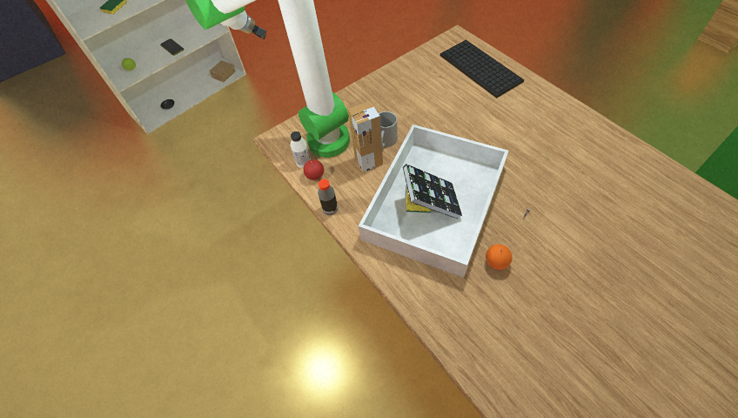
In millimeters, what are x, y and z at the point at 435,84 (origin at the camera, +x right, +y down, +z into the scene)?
(239, -446, 1536)

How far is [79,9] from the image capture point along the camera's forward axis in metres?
2.091

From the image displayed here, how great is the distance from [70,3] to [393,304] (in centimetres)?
216.0

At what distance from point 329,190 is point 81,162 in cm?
192.5

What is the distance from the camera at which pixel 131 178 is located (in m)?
2.288

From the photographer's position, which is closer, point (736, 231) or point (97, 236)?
point (736, 231)

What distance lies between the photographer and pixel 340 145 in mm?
1361

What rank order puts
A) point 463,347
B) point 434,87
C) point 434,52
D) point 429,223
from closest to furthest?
point 463,347
point 429,223
point 434,87
point 434,52

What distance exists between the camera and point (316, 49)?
1.097 metres

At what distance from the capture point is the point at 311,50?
109.2 cm

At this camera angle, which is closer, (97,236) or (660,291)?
(660,291)

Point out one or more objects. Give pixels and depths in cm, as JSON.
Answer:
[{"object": "keyboard", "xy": [481, 68], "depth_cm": 154.3}, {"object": "bottle", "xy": [327, 198], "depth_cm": 118.5}, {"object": "mug", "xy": [389, 131], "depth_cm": 133.3}]

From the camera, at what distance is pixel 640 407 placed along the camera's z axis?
0.927 m

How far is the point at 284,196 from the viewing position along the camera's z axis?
2.151m

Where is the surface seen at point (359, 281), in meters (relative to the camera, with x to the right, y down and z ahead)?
(-0.040, 0.317, 1.866)

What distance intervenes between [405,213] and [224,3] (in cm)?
72.6

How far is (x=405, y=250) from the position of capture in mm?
1139

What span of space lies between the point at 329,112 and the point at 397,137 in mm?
247
